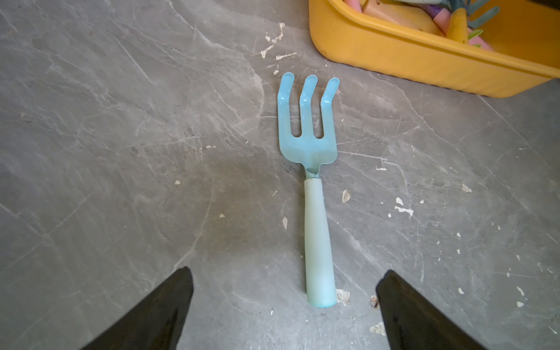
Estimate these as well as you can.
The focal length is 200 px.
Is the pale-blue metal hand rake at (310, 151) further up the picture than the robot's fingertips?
yes
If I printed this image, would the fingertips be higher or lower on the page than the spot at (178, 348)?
higher
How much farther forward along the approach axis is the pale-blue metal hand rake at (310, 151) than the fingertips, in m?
0.129
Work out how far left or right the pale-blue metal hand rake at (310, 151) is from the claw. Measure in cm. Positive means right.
3.0
